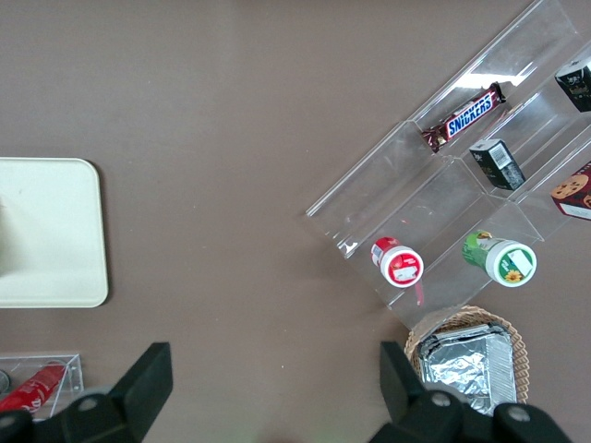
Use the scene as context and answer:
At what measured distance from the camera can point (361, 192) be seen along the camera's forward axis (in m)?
0.613

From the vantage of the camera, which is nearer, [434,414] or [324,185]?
[434,414]

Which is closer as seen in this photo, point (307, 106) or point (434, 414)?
point (434, 414)

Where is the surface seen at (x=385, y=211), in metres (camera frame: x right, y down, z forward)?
(0.142, -0.012, 0.615)

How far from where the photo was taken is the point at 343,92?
58.8cm

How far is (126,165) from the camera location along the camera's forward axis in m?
0.603

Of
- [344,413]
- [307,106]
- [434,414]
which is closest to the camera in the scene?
[434,414]

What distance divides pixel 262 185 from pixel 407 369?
514 mm

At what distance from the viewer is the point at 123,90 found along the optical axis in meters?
0.583

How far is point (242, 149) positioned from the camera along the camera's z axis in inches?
23.63

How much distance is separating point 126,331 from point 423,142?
0.609m

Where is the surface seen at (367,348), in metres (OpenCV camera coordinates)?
(0.121, 0.235, 0.664)

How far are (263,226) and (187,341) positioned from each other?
0.820ft

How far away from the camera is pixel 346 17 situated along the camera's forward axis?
1.870ft

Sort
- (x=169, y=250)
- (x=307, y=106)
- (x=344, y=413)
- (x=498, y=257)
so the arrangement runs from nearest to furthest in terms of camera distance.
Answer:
1. (x=498, y=257)
2. (x=307, y=106)
3. (x=169, y=250)
4. (x=344, y=413)

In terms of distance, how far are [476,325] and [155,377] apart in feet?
1.963

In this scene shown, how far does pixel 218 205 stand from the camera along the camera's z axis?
0.615 metres

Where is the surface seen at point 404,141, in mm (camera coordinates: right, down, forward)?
(168, -126, 599)

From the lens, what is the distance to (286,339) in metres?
0.656

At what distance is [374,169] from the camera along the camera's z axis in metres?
0.606

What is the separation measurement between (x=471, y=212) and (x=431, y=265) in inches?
4.43

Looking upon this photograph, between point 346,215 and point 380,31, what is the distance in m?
0.294

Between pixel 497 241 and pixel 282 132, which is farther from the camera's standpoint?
pixel 282 132
